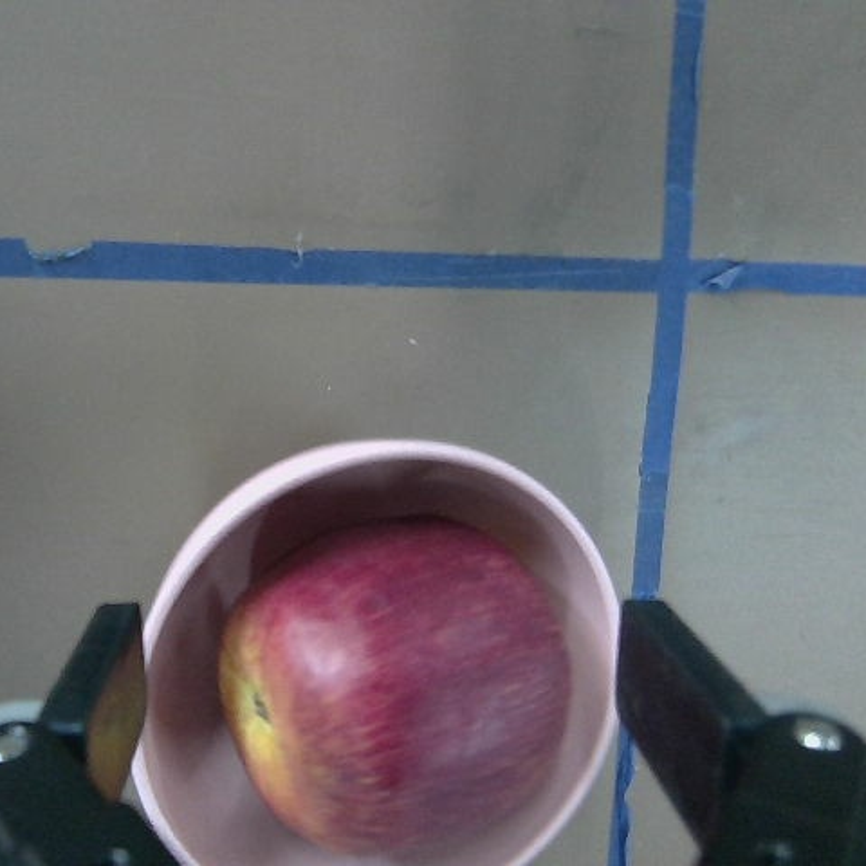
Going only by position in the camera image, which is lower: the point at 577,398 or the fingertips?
The fingertips.
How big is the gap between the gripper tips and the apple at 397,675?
26 millimetres.
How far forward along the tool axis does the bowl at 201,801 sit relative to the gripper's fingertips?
28 millimetres.
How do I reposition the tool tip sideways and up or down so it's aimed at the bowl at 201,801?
Left 40 millimetres and down 56 millimetres.
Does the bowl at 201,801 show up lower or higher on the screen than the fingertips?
Lower.
